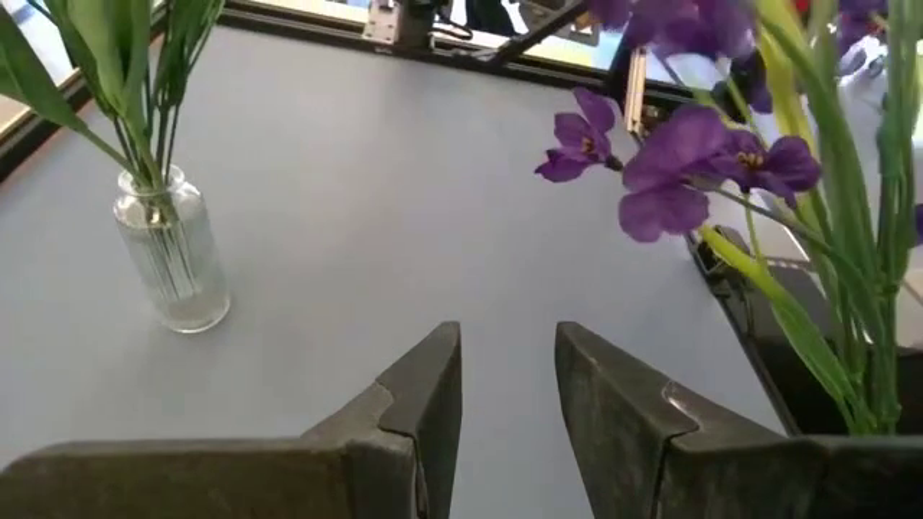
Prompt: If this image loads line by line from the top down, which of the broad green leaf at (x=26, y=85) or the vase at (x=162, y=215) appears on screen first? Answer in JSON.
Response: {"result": "the broad green leaf"}

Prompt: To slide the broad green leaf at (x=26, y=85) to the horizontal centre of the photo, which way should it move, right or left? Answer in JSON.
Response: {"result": "right"}

